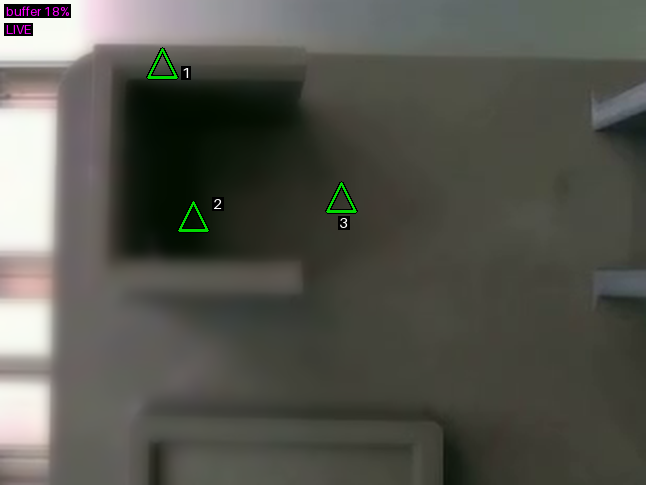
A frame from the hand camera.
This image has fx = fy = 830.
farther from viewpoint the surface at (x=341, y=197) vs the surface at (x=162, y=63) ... The surface at (x=341, y=197).
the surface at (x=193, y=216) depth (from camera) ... 0.164m.
